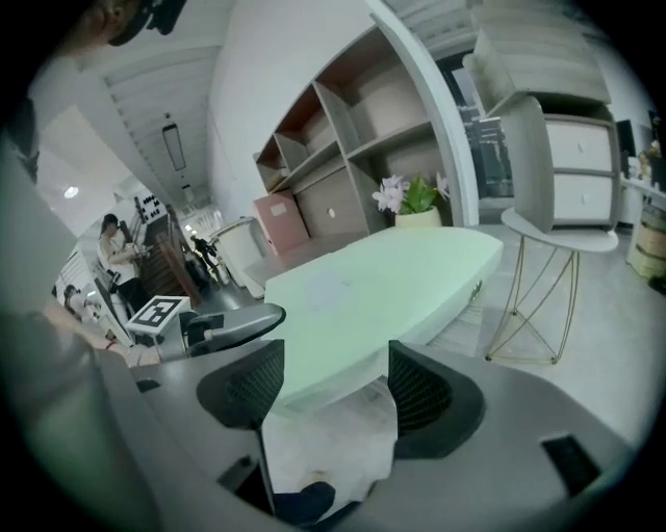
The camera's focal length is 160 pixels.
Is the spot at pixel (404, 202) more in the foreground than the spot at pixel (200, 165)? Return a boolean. True
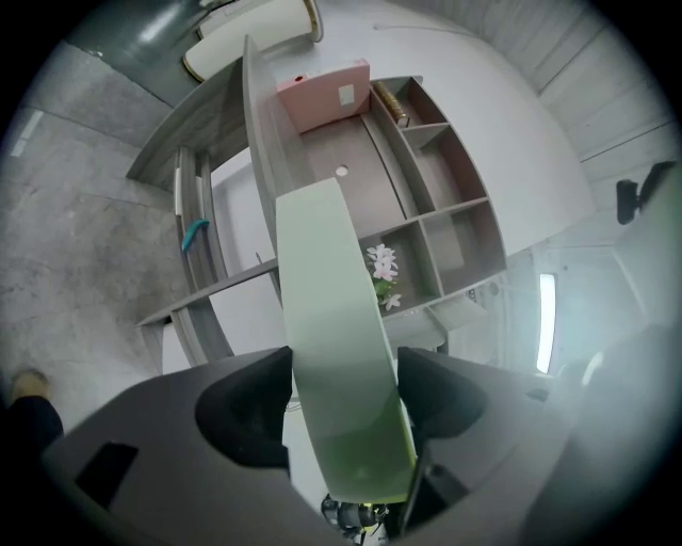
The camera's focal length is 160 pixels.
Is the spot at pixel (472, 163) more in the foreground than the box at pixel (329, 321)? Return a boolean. False
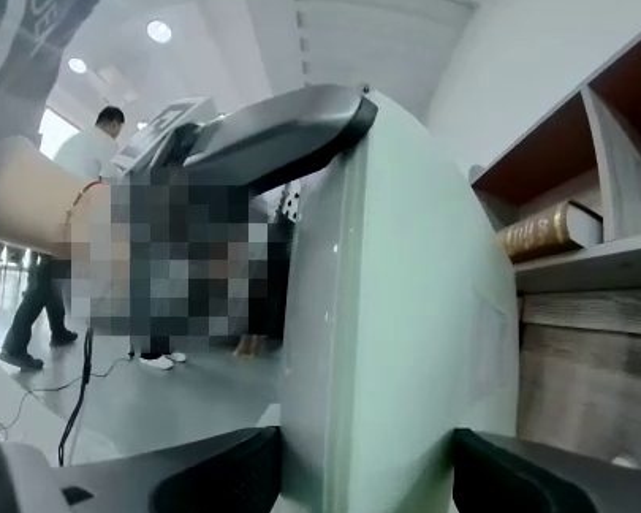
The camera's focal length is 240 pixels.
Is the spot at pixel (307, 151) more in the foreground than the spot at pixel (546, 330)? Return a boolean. True
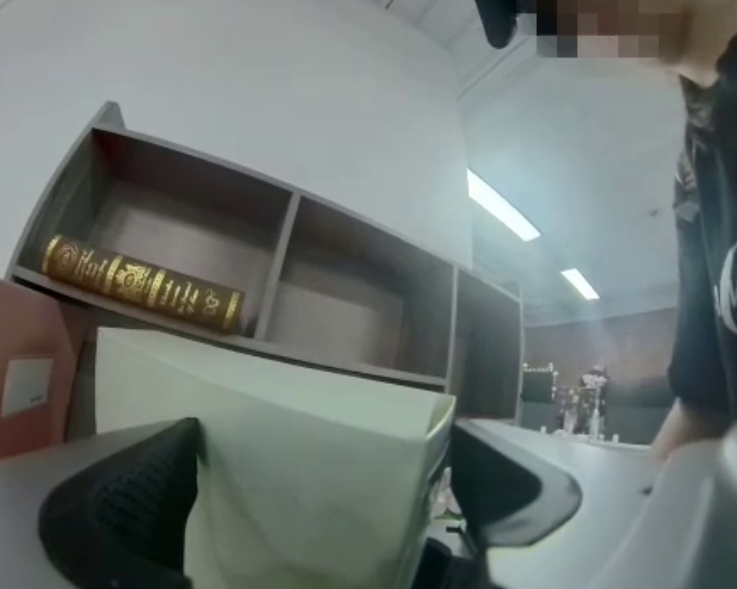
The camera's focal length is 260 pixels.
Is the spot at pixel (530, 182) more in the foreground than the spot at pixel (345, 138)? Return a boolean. False
